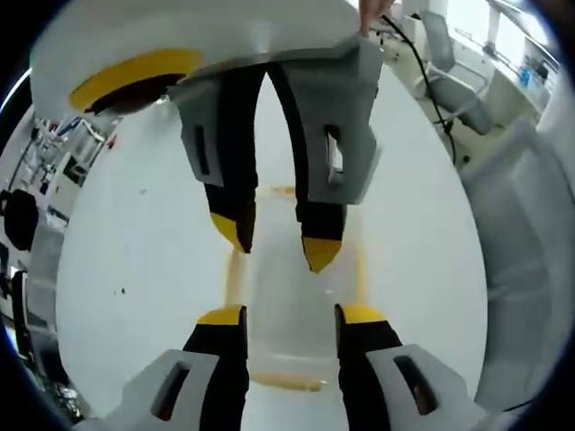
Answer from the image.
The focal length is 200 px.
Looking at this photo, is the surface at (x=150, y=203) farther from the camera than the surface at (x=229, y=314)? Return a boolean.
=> true
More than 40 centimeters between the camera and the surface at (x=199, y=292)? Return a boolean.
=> false
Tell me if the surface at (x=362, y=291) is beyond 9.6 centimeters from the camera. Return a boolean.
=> true
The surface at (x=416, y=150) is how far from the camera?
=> The depth is 26.8 centimeters.
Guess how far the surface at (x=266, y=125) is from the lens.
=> Approximately 34.7 centimeters.
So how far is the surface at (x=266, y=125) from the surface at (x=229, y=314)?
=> Approximately 34.0 centimeters.
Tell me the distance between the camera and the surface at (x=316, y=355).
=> It's 17.7 centimeters away.
